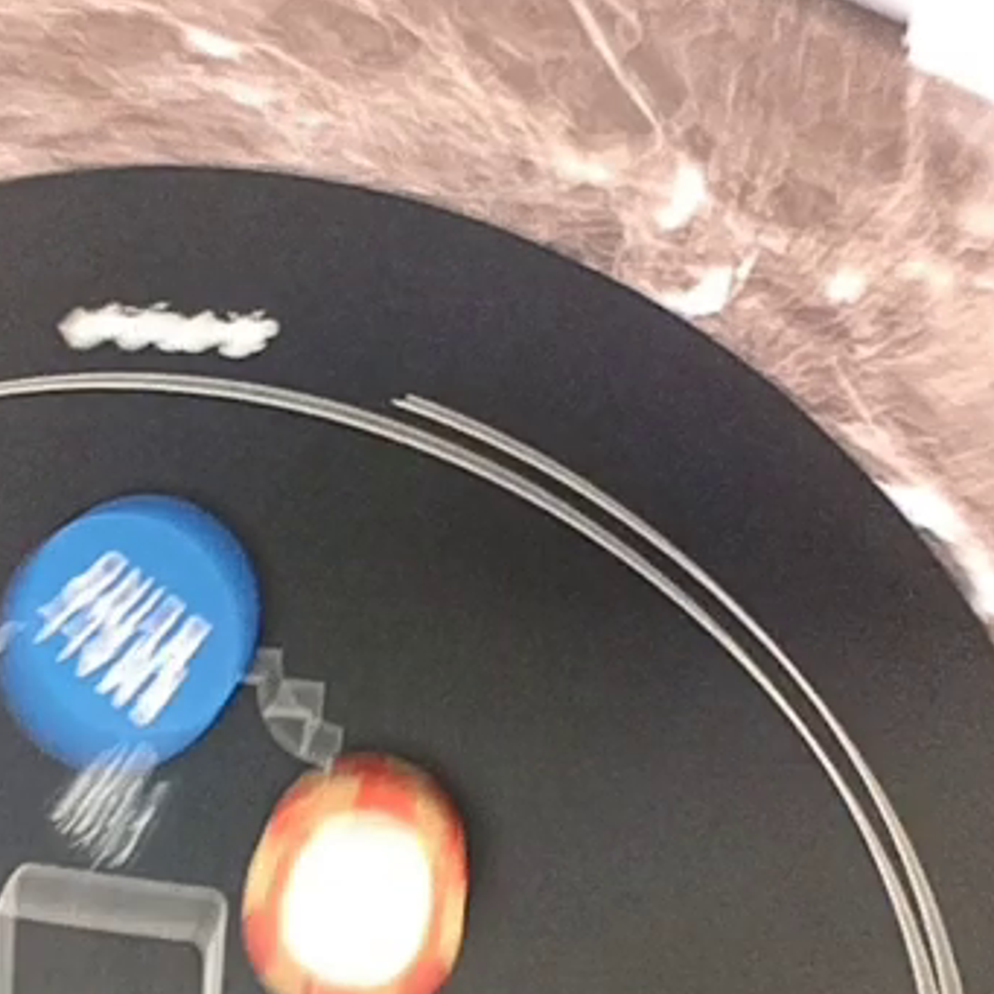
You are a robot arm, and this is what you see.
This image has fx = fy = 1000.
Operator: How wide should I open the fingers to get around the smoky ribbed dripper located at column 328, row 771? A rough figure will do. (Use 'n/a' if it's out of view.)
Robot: n/a
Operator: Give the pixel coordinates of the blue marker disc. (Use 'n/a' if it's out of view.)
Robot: column 129, row 631
